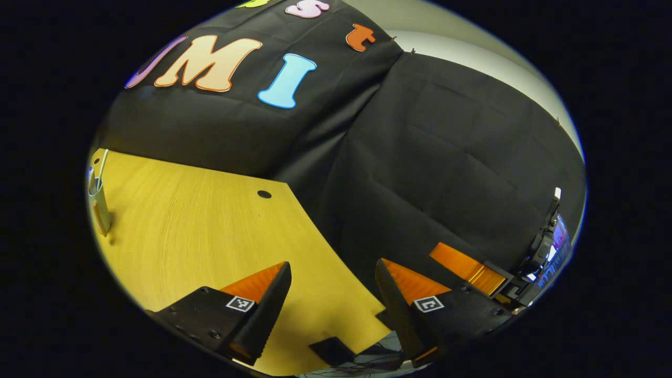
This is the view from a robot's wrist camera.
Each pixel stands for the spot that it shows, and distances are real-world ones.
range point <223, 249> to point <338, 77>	33 in
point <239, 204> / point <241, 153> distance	11 in
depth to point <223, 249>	11 in
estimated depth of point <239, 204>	18 in
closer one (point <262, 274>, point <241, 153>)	point <262, 274>
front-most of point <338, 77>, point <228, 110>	point <228, 110>
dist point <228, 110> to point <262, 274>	25 in
